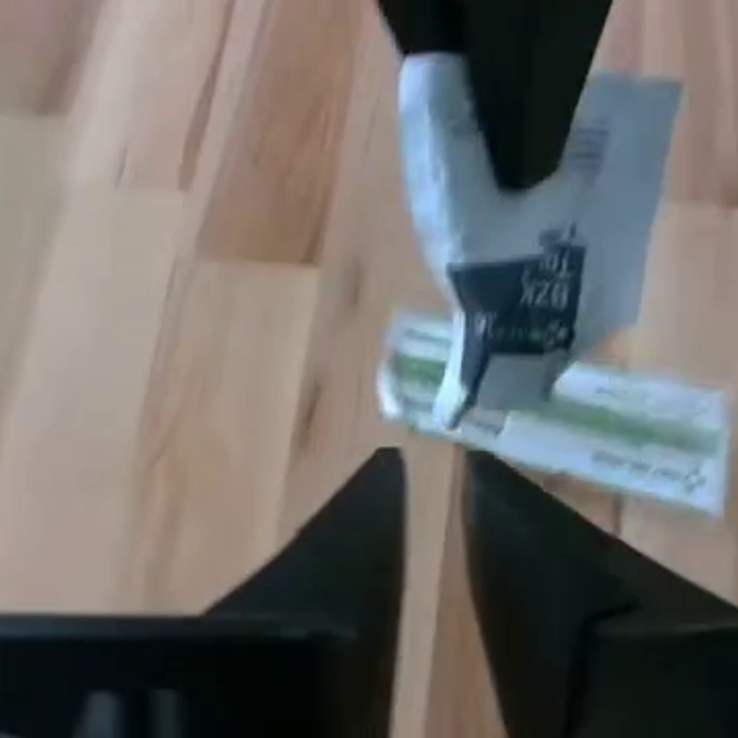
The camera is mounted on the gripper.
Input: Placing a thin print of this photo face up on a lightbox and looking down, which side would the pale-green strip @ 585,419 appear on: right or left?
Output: right
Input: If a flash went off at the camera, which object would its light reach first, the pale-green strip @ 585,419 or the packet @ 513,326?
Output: the packet
